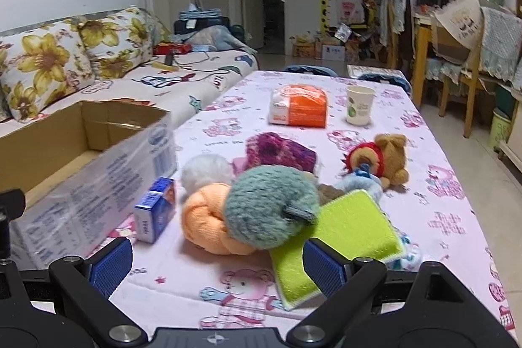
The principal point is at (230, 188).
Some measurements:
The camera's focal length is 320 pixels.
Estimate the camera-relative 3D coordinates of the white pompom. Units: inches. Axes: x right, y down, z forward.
-0.5, 0.3, 14.9
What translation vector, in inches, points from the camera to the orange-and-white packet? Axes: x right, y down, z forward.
6.4, -4.7, 23.9
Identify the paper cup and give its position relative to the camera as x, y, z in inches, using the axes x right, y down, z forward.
11.7, -5.0, 23.9
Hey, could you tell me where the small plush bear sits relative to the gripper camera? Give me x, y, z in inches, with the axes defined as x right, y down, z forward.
8.5, -0.2, 15.0
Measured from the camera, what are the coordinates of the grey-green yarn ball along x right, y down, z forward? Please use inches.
1.7, 1.5, 10.1
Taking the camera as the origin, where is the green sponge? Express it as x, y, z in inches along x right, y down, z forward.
4.3, 2.5, 10.1
